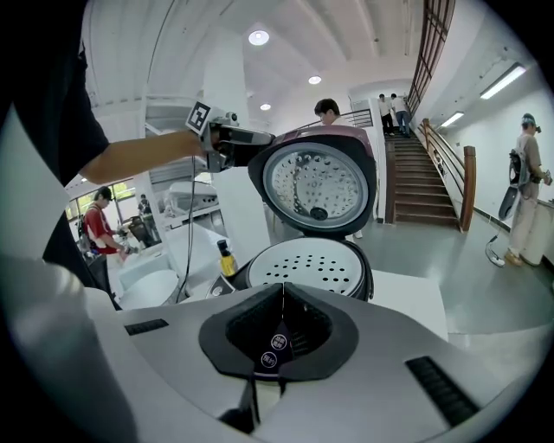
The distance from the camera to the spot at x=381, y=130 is 1465 mm.
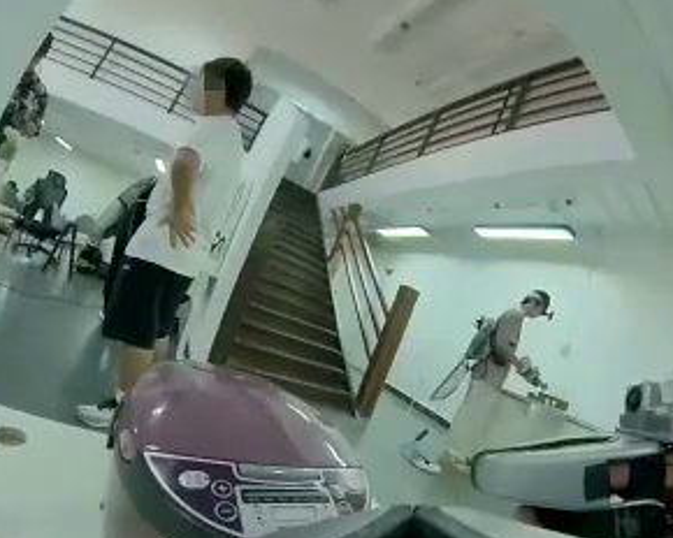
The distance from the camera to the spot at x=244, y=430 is 305 mm.
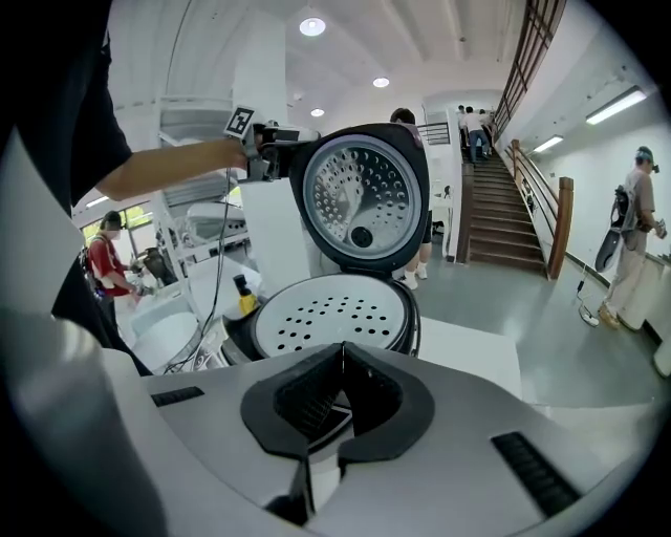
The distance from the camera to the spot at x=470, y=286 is 1404 mm.
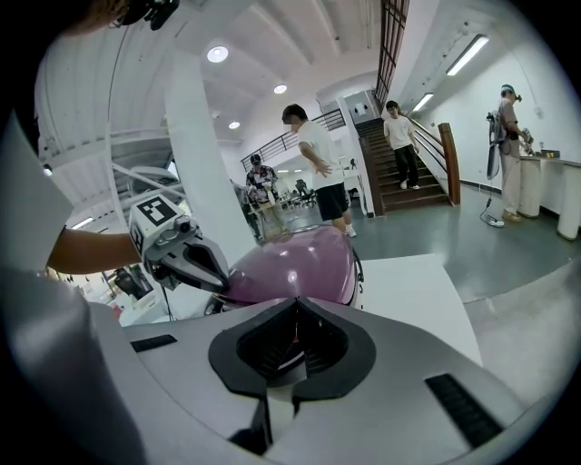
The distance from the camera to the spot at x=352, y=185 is 2331 mm.
